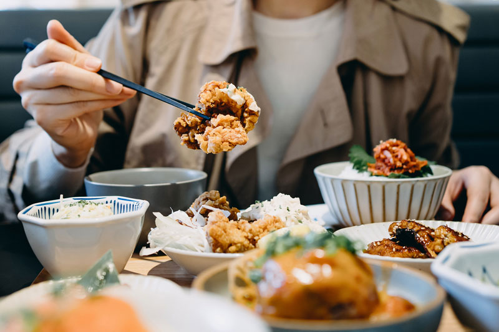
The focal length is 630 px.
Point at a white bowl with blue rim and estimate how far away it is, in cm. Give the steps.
Pixel: (82, 233)
Endpoints: (29, 241), (142, 225)
Apparent size = √((142 − 29)² + (241 − 225)²) = 114 px
Real size ≈ 9.2 cm
Depth = focal length × real size ÷ apparent size = 630 × 9.2 ÷ 114 = 50.8 cm
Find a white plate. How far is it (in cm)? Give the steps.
Pixel: (218, 258)
Endpoints: (178, 264), (329, 213)
Apparent size = √((329 − 178)² + (264 − 213)²) = 159 px
Real size ≈ 13.0 cm
Depth = focal length × real size ÷ apparent size = 630 × 13.0 ÷ 159 = 51.5 cm
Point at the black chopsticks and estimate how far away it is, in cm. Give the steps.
Pixel: (133, 85)
Endpoints: (22, 42), (209, 118)
Apparent size = √((209 − 22)² + (118 − 42)²) = 202 px
Real size ≈ 19.8 cm
Depth = focal length × real size ÷ apparent size = 630 × 19.8 ÷ 202 = 61.8 cm
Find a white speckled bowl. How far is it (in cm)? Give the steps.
Pixel: (380, 195)
Endpoints: (321, 194), (442, 196)
Apparent size = √((442 − 321)² + (196 − 194)²) = 121 px
Real size ≈ 12.3 cm
Depth = focal length × real size ÷ apparent size = 630 × 12.3 ÷ 121 = 64.0 cm
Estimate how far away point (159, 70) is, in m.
0.951
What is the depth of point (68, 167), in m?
0.808
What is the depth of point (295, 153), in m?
0.906
